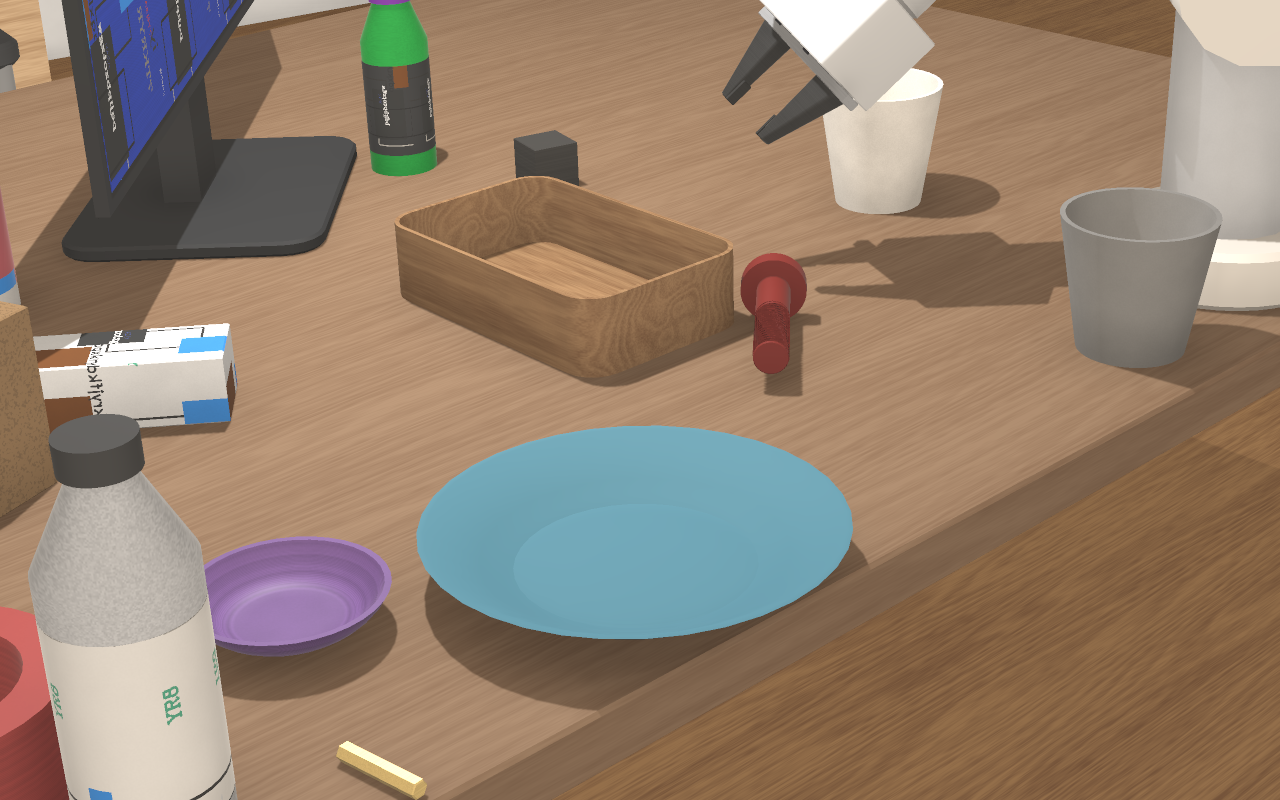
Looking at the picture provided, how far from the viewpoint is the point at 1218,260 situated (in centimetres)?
112.8

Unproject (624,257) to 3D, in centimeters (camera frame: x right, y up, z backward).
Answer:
(-0.9, 8.7, -121.5)

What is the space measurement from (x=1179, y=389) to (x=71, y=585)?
0.616 metres

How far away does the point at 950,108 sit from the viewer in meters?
1.504

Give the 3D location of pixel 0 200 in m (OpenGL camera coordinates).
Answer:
(-0.378, 0.118, -1.174)

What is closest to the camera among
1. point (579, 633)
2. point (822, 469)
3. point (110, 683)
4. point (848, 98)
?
point (110, 683)

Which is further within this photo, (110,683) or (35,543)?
(35,543)

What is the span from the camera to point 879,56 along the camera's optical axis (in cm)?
113.3

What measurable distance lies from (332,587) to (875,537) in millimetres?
249

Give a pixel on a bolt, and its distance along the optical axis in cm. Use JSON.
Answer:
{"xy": [773, 306], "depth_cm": 109.6}

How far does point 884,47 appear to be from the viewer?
1130 millimetres

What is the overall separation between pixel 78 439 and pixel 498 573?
26.1 cm

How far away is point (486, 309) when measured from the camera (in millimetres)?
1133

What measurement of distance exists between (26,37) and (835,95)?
2.791 m

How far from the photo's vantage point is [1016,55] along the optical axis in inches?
64.09

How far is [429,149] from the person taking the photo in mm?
1405

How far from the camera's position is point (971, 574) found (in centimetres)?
210.4

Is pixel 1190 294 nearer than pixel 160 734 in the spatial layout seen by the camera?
No

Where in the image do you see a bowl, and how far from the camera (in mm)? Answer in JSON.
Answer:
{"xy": [293, 594], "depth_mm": 880}
